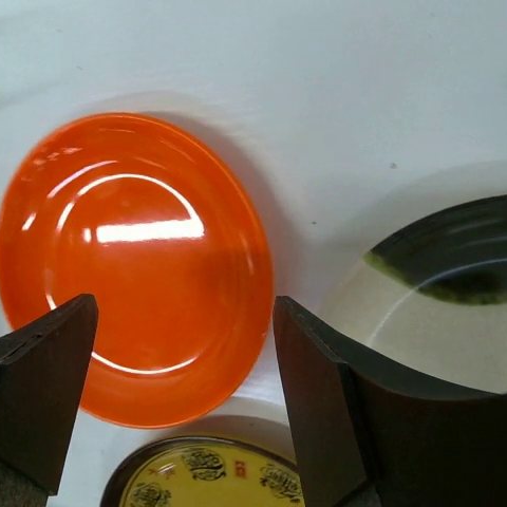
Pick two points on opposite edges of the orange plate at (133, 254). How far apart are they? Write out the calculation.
Physical size ~ 14.8 cm
Opposite edges: (35, 147), (238, 387)
Size in pixels = sqrt((238 - 35)**2 + (387 - 147)**2) = 314 px
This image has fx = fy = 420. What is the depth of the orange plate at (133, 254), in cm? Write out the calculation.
Depth = focal length * physical size / size in pixels = 420 * 14.8 / 314 = 19.8 cm
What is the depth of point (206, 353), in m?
0.199
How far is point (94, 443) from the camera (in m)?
0.237
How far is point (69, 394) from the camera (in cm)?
11.8
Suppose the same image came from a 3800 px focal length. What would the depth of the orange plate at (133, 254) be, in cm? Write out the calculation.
Depth = focal length * physical size / size in pixels = 3800 * 14.8 / 314 = 179.1 cm
